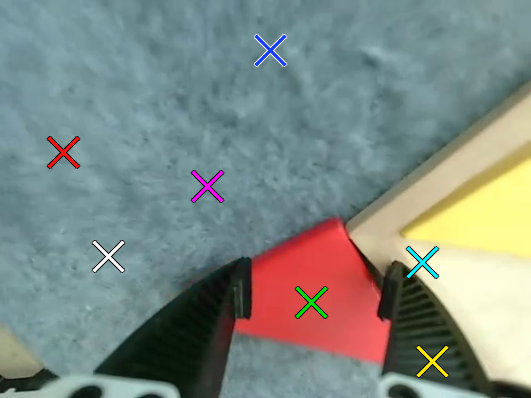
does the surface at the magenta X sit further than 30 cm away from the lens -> No
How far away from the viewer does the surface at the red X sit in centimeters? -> 12.0
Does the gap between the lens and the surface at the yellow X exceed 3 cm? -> Yes
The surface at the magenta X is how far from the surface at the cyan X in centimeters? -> 7.5
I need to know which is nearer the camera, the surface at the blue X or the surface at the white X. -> surface at the blue X
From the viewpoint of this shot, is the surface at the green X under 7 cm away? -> No
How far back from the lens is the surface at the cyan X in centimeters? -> 12.4
